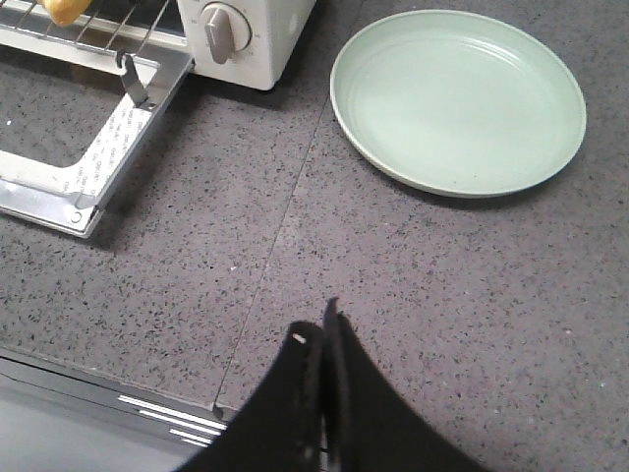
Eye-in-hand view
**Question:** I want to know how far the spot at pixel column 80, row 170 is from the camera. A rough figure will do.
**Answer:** It's 320 millimeters away.

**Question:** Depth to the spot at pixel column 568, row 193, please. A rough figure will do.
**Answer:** Somewhere near 366 millimeters.

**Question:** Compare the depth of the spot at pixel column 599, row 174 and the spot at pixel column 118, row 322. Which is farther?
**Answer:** The spot at pixel column 599, row 174, by depth.

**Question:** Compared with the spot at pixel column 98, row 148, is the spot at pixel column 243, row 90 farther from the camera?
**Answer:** Yes

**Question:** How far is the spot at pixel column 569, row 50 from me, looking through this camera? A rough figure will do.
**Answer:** 451 millimeters.

